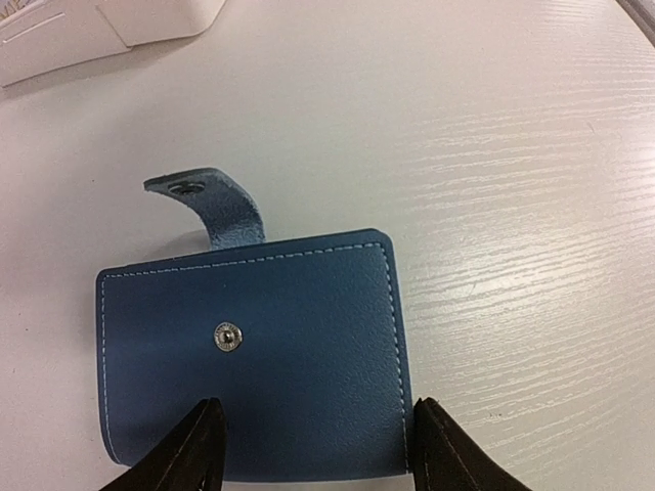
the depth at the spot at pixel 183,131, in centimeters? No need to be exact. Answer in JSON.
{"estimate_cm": 15}

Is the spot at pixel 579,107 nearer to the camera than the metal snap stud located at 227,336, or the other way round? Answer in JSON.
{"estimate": "metal snap stud located at 227,336"}

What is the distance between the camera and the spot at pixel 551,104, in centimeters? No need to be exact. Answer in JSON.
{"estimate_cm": 13}

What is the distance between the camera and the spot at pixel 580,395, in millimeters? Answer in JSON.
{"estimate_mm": 91}

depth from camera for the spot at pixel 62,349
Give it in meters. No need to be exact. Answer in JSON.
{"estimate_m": 0.12}

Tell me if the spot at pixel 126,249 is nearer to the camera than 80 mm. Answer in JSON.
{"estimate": false}

